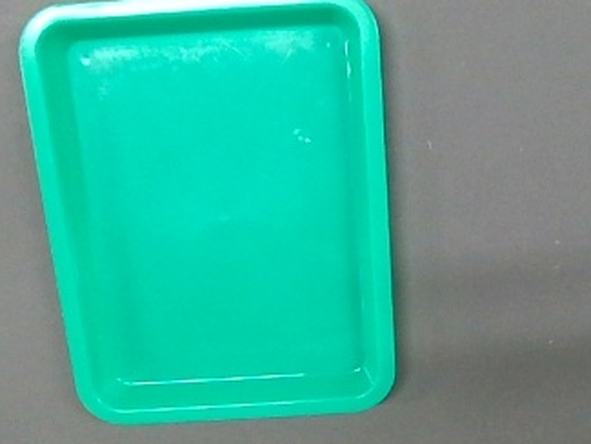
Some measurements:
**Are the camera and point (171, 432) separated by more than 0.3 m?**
yes

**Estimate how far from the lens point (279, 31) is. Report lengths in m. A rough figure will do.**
In camera coordinates, point (279, 31) has a depth of 0.55 m.

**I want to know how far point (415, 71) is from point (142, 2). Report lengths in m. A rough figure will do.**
The vector from point (415, 71) to point (142, 2) has a length of 0.21 m.

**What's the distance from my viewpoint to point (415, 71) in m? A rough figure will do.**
Point (415, 71) is at a depth of 0.55 m.

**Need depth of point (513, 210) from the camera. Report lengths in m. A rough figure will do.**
The camera sees point (513, 210) at a depth of 0.56 m.

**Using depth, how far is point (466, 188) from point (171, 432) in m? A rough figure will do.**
The real-world distance between point (466, 188) and point (171, 432) is approximately 0.33 m.

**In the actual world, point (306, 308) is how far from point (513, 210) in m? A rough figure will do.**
The Euclidean distance from point (306, 308) to point (513, 210) measures 0.19 m.

